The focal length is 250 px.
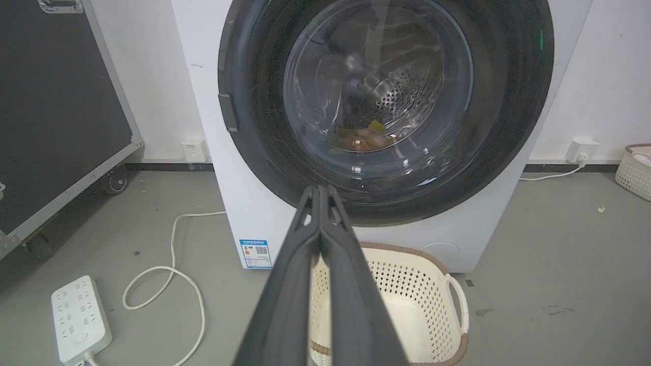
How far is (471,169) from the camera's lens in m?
0.431

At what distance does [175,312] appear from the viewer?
610 millimetres

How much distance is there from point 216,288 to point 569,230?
44.55 inches

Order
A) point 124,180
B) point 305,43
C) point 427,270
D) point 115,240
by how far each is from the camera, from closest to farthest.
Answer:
point 305,43 → point 427,270 → point 115,240 → point 124,180

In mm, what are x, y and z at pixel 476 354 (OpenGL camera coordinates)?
(327, -384, -518)

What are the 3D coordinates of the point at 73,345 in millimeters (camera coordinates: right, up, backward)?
(-567, -380, -515)

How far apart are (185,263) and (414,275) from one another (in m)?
0.653

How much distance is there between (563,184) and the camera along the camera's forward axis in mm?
1008

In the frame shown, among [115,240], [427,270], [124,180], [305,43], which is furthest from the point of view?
[124,180]

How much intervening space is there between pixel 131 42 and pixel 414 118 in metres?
1.061

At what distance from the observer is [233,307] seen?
0.618 m

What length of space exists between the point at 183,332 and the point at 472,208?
2.359 feet

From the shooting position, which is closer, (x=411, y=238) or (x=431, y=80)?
(x=431, y=80)

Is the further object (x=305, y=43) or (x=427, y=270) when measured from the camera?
(x=427, y=270)

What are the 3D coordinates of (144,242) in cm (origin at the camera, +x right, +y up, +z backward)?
(-60.8, -22.0, -81.7)

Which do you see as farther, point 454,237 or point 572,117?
point 572,117

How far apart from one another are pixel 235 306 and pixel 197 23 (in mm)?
616

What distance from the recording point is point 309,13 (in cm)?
35.6

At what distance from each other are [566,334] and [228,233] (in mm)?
947

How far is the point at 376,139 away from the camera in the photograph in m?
0.495

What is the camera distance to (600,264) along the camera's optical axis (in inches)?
26.89

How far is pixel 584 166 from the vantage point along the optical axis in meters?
1.059

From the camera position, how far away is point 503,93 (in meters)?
0.369
